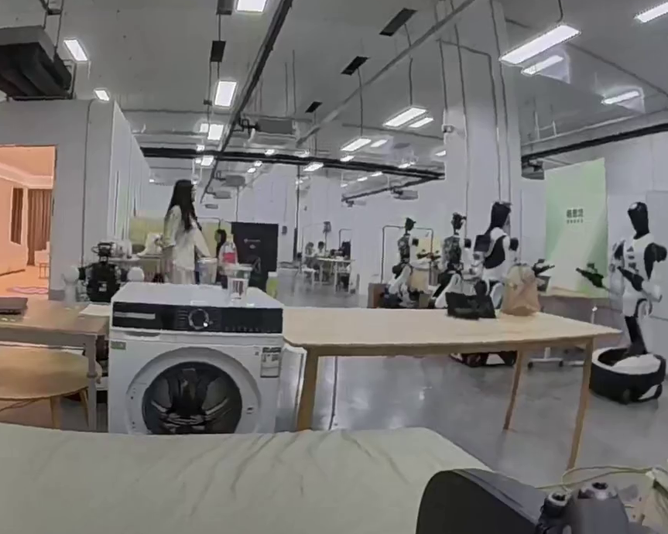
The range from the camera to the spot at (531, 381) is 3.77 m.
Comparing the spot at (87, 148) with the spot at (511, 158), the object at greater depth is the spot at (511, 158).
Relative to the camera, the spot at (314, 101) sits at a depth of 8.92 m.
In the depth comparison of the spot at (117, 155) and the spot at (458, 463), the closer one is the spot at (458, 463).
